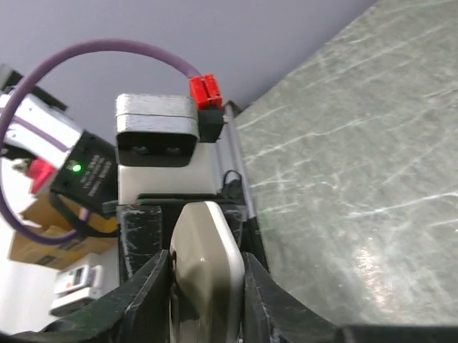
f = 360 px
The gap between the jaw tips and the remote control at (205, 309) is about 1.3 inches.
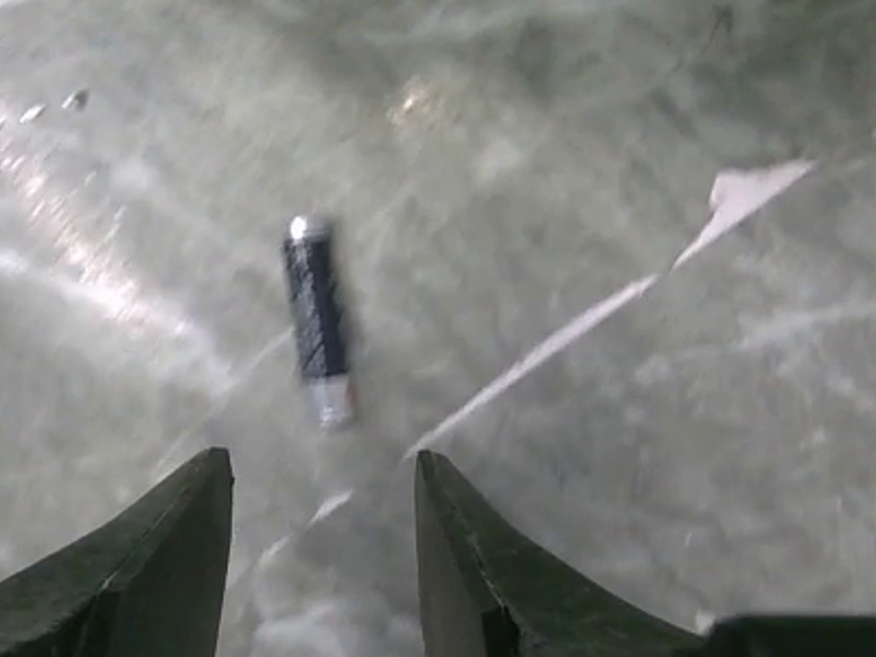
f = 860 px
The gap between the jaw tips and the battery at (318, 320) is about 1.6 inches.
